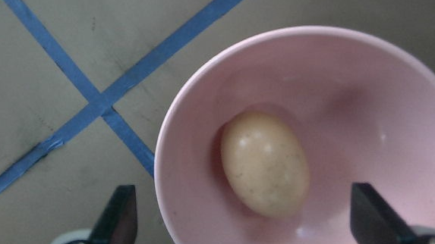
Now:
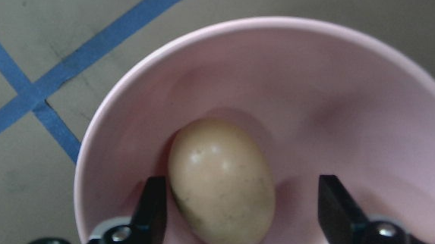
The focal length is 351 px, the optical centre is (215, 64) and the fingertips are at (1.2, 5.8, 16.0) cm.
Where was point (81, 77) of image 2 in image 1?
[141, 85]
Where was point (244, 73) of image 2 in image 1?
[275, 73]
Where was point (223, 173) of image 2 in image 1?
[267, 152]
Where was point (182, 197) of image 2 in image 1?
[236, 173]
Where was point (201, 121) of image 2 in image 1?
[245, 114]
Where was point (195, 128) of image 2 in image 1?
[241, 118]
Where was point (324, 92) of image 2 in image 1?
[340, 84]
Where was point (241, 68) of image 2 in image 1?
[272, 69]
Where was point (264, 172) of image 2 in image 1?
[299, 150]
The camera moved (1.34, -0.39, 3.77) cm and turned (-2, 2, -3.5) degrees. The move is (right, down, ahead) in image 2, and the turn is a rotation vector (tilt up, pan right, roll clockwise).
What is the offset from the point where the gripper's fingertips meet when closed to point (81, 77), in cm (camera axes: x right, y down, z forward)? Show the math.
In image 1: (141, 85)
Lens distortion: small
Without the rotation = (141, 85) rotated by (2, -2, 3.5) degrees = (127, 68)
Disparity in x = 127 − 81 = 46 px
Pixels from centre = 127 − 215 = -88 px
Depth = (focal length × move right − pixels from centre × move ahead) ÷ disparity = (351 × 1.34 − (-88) × 3.77) ÷ 46 = (470.34 − (-331.76)) ÷ 46 = 802.1 ÷ 46 = 17.4 cm
Right of the camera = (x − centre x) × depth ÷ focal length = (81 − 215) × 17.4 ÷ 351 = -6.6 cm
Down from the camera = (y − centre y) × depth ÷ focal length = (77 − 64) × 17.4 ÷ 351 = 0.6 cm
Offset = (right, down, depth) − fingertips = (-6.6, 0.6, 17.4) − (1.2, 5.8, 16.0) = (-7.8, -5.2, 1.4) cm
If I closed now, would that point be between the fingertips? no
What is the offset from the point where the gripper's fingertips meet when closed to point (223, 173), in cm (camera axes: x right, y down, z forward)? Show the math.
In image 1: (267, 152)
Lens distortion: small
Without the rotation = (267, 152) rotated by (2, -2, 3.5) degrees = (249, 141)
Disparity in y = 141 − 173 = -32 px
Pixels from centre = 141 − 64 = 77 px
Depth = (focal length × move down − pixels from centre × move ahead) ÷ disparity = (351 × (-0.39) − 77 × 3.77) ÷ (-32) = (-136.89 − 290.29) ÷ (-32) = -427.18 ÷ (-32) = 13.3 cm
Right of the camera = (x − centre x) × depth ÷ focal length = (223 − 215) × 13.3 ÷ 351 = 0.3 cm
Down from the camera = (y − centre y) × depth ÷ focal length = (173 − 64) × 13.3 ÷ 351 = 4.1 cm
Offset = (right, down, depth) − fingertips = (0.3, 4.1, 13.3) − (1.2, 5.8, 16.0) = (-0.9, -1.7, -2.7) cm
If I closed now, would that point be between the fingertips? no
